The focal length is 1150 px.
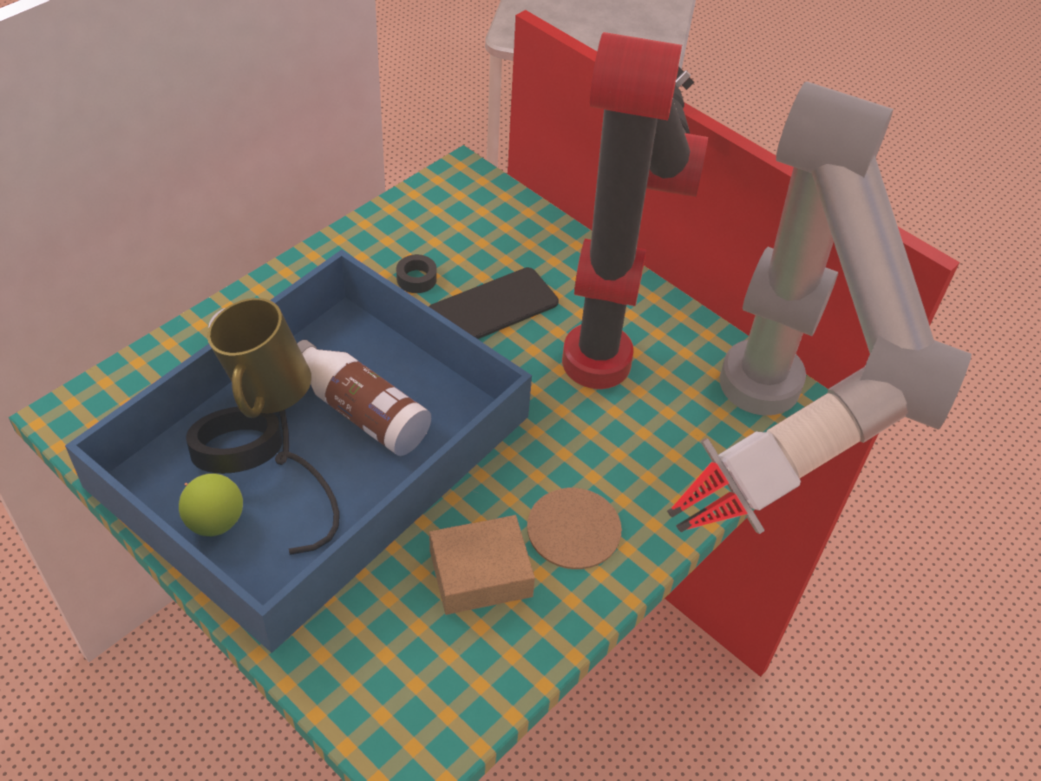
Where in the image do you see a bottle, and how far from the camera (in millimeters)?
[366,399], 1274 millimeters

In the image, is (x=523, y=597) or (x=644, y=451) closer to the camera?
(x=523, y=597)

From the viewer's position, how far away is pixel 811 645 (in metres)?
2.15

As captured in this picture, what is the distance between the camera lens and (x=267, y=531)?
4.020 feet

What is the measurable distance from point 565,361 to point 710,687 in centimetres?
95.6

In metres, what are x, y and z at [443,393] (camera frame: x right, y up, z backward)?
(-0.090, -0.004, -1.358)

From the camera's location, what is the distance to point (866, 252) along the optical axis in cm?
102.0

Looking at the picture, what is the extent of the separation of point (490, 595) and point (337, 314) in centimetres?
44.6

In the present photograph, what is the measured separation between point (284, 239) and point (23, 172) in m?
0.48

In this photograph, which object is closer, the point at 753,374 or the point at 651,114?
the point at 651,114

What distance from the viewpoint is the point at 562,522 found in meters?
1.25

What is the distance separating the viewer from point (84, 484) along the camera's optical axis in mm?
1240

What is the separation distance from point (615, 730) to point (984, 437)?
3.526 feet

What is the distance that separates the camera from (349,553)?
115.8cm

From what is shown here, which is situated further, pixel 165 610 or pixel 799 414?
pixel 165 610

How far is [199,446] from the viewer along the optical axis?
1232 mm

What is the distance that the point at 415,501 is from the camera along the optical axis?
48.03 inches

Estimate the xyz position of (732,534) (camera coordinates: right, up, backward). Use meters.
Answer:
(0.352, -0.240, -1.915)
